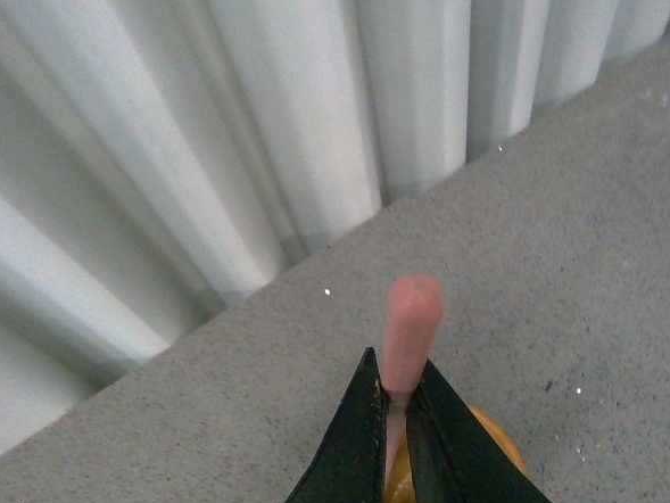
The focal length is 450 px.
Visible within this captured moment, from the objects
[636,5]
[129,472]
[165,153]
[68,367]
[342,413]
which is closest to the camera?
[342,413]

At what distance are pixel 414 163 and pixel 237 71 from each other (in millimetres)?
219

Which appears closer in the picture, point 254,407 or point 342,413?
point 342,413

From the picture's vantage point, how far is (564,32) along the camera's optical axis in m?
0.48

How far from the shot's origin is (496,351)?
362 millimetres

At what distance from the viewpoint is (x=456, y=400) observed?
0.08m

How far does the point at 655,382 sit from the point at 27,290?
18.63 inches

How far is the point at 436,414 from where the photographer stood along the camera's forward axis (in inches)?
3.00

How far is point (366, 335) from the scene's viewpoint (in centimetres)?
39.5

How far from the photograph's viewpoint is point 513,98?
0.48m

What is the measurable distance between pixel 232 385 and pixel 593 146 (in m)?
0.44

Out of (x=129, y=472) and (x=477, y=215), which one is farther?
(x=477, y=215)

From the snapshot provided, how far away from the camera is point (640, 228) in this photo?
40.5 centimetres

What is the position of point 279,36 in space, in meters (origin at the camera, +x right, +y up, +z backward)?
(-0.040, 0.154, -0.327)

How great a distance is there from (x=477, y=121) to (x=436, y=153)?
0.262 feet

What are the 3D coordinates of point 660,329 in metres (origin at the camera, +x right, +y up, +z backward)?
(0.256, -0.061, -0.347)

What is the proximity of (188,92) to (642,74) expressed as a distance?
1.710 ft

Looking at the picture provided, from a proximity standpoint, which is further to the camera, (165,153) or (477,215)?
(477,215)

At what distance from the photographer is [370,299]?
41.6 centimetres

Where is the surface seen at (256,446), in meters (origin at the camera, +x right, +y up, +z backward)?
(-0.062, -0.154, -0.354)

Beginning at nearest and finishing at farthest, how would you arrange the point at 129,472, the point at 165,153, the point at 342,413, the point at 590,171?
the point at 342,413, the point at 165,153, the point at 129,472, the point at 590,171

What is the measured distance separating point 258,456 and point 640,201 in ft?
1.36

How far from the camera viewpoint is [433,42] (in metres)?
0.39
